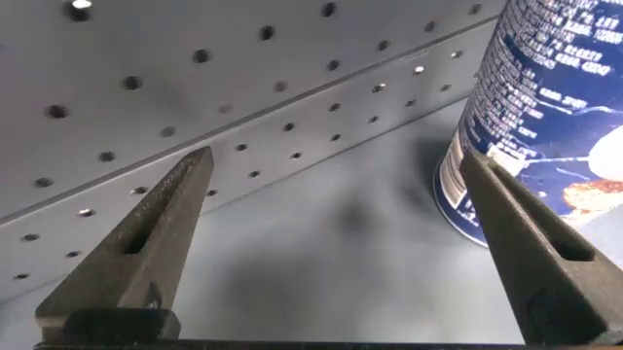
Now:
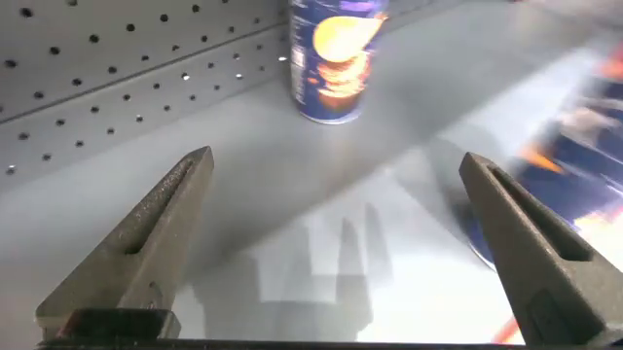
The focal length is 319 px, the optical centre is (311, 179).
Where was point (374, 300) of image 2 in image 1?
out of view
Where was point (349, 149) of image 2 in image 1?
hidden
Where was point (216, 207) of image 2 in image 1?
out of view
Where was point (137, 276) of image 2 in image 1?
on the gripper
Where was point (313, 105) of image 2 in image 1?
hidden
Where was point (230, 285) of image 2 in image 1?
out of view
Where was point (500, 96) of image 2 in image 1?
out of view
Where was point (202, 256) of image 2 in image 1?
out of view
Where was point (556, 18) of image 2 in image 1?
out of view
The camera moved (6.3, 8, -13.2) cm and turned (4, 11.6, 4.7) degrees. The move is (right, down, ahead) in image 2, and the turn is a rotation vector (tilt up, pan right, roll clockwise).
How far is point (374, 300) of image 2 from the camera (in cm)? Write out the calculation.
Same point in image 1: out of view, so can't triangulate
Depth by eye ~ 20.5 cm
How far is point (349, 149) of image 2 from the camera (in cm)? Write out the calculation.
Same point in image 1: hidden, so can't triangulate
Depth by eye ~ 28.5 cm
